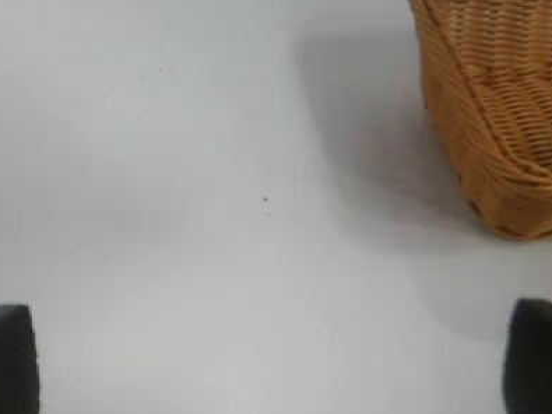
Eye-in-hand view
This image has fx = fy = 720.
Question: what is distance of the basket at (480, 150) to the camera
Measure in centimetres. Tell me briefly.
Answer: Relative to the camera, the basket at (480, 150) sits at a depth of 39.4 centimetres.

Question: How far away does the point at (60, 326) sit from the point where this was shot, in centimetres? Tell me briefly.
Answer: The camera sees the point at (60, 326) at a depth of 39.6 centimetres.

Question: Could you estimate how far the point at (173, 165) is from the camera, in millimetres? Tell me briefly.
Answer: The distance between the lens and the point at (173, 165) is 478 millimetres.

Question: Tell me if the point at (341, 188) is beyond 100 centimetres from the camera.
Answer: No.

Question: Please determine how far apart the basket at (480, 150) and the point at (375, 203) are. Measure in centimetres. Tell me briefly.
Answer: The Euclidean distance from the basket at (480, 150) to the point at (375, 203) measures 9.1 centimetres.

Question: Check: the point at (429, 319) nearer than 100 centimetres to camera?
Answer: Yes.

